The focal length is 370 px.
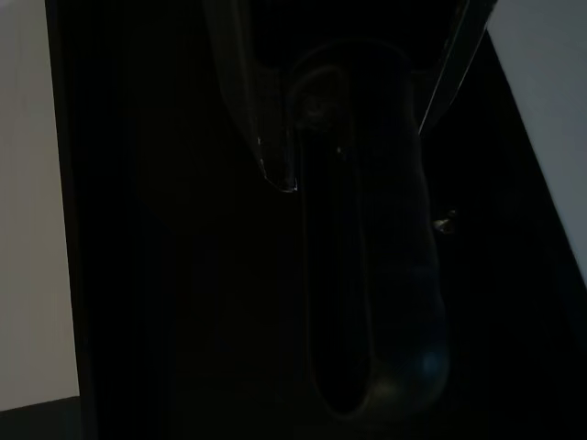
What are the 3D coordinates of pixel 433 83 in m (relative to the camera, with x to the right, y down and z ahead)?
(0.024, -0.025, 0.064)

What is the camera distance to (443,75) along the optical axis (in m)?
0.064

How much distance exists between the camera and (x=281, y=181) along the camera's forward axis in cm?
7.8

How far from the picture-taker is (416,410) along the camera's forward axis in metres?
0.054

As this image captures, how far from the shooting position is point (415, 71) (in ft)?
0.201

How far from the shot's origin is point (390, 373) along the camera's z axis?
0.052 metres

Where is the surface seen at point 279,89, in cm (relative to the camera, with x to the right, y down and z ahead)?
(-0.3, -2.4, 6.3)

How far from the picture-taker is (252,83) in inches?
2.47

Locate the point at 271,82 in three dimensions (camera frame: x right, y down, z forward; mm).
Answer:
(-5, -25, 62)

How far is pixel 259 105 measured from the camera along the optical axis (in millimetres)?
65

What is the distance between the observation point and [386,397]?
0.053 m

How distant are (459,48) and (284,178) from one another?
0.131 ft

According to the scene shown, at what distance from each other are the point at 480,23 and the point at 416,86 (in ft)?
0.052

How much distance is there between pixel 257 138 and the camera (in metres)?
0.070
